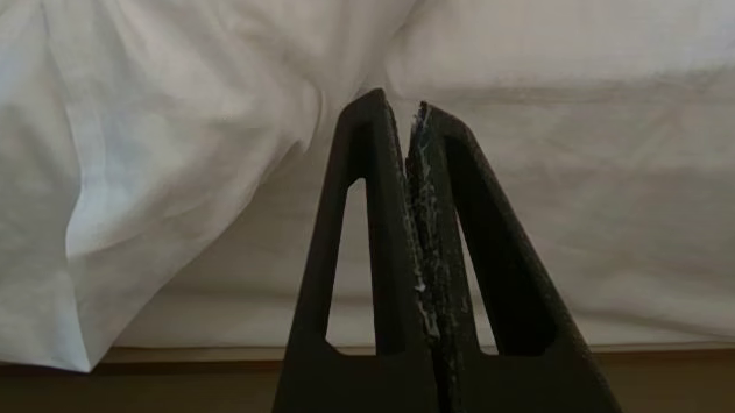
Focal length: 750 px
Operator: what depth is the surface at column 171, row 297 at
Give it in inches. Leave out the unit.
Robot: 17.7
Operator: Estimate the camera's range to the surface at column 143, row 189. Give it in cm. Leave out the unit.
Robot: 30.7
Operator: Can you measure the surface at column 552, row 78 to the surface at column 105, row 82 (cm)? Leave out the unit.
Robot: 22.8
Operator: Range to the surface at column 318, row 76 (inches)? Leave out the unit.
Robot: 13.5
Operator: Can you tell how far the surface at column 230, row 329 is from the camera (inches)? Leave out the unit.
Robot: 18.8
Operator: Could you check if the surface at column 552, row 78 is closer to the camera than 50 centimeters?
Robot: Yes.
